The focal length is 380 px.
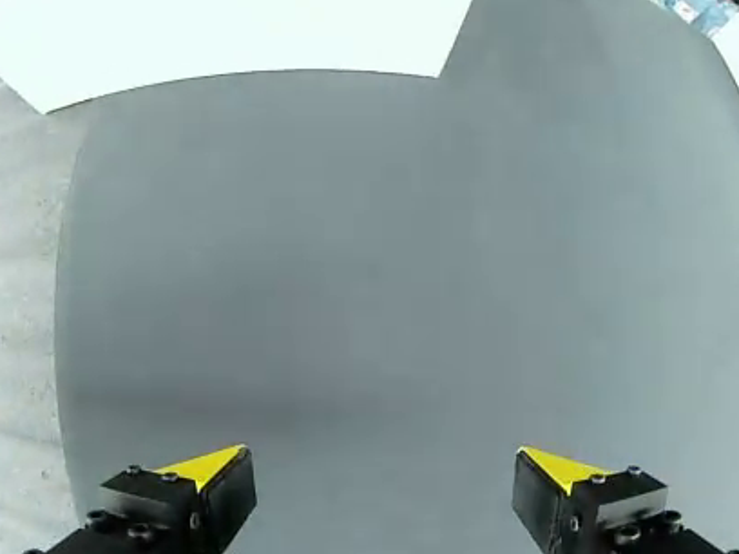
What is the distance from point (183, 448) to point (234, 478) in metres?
0.16

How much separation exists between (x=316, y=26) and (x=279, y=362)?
0.745 ft

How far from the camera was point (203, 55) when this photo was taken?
23.4 centimetres

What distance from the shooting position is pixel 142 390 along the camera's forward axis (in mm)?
221

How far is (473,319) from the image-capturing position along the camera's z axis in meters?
0.25

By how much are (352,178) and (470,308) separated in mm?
120

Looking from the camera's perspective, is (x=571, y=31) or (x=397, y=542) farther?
(x=571, y=31)

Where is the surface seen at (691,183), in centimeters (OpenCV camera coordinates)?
(34.8, -11.7, 30.2)

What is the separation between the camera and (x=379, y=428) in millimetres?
230

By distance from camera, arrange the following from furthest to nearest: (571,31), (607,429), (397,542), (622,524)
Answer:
(571,31), (607,429), (397,542), (622,524)

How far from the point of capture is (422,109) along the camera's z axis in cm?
28.0

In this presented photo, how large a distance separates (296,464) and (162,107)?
295 millimetres

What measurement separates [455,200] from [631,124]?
237mm

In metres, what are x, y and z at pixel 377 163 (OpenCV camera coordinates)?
(0.005, -0.081, 0.266)

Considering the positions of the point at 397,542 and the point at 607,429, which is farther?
the point at 607,429

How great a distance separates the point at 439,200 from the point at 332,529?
0.782ft

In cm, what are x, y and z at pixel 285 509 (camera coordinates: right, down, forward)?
(-5.7, 15.1, 21.4)

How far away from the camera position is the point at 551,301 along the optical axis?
25.7 centimetres

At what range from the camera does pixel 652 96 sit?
324 millimetres

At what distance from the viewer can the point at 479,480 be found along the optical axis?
22.7 cm

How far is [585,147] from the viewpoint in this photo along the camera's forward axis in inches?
11.42

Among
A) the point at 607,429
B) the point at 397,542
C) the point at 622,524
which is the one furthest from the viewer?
the point at 607,429

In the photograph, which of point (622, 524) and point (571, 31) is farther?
point (571, 31)
